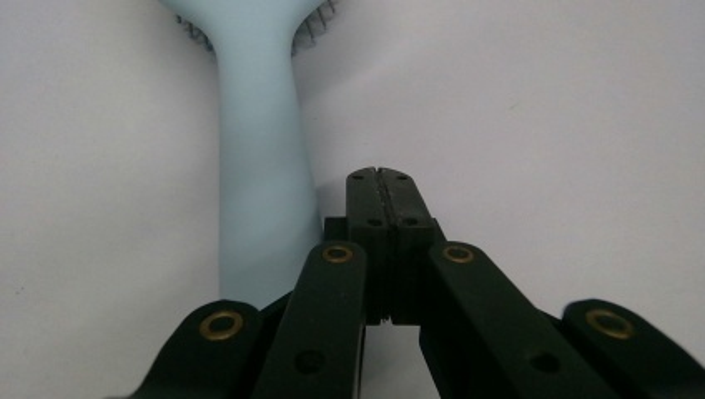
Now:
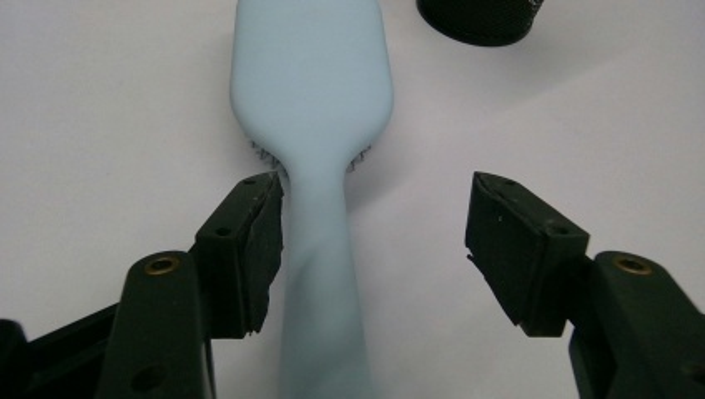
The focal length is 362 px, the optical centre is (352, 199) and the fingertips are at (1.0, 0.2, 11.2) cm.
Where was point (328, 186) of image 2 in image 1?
[269, 64]
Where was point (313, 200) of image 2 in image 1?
[249, 82]
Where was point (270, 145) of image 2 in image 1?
[196, 17]
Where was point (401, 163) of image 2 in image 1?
[377, 35]
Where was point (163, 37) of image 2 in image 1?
out of view
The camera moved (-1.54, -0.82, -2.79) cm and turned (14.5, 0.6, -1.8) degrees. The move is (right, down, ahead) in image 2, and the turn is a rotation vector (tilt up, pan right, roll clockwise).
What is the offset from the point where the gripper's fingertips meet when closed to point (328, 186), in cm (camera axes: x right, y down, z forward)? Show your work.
Match in image 1: (269, 64)
Lens distortion: small
Corrected for the turn = (269, 64) rotated by (-14.5, -0.6, 1.8) degrees = (273, 159)
Shift in x = 273 - 328 = -55 px
Pixels from centre = 273 - 352 = -79 px
Depth = (focal length × move right - pixels from centre × move ahead) / shift = (362 × (-1.54) - (-79) × (-2.79)) / (-55) = (-557.48 - 220.41) / (-55) = -777.89 / (-55) = 14.1 cm
Right of the camera = (x - centre x) × depth / focal length = (328 - 352) × 14.1 / 362 = -0.9 cm
Down from the camera = (y - centre y) × depth / focal length = (186 - 199) × 14.1 / 362 = -0.5 cm
Offset = (right, down, depth) - fingertips = (-0.9, -0.5, 14.1) - (1.0, 0.2, 11.2) = (-1.9, -0.7, 2.9) cm
Would the fingertips close on that exact spot? no
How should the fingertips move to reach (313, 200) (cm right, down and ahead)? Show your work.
Match in image 1: (249, 82)
Lens distortion: small
Corrected for the turn = (249, 82) rotated by (-14.5, -0.6, 1.8) degrees = (252, 174)
Shift in x = 252 - 313 = -61 px
Pixels from centre = 252 - 352 = -100 px
Depth = (focal length × move right - pixels from centre × move ahead) / shift = (362 × (-1.54) - (-100) × (-2.79)) / (-61) = (-557.48 - 279) / (-61) = -836.48 / (-61) = 13.7 cm
Right of the camera = (x - centre x) × depth / focal length = (313 - 352) × 13.7 / 362 = -1.5 cm
Down from the camera = (y - centre y) × depth / focal length = (200 - 199) × 13.7 / 362 = 0.0 cm
Offset = (right, down, depth) - fingertips = (-1.5, 0.0, 13.7) - (1.0, 0.2, 11.2) = (-2.5, -0.2, 2.5) cm
Would the fingertips close on that exact spot? no
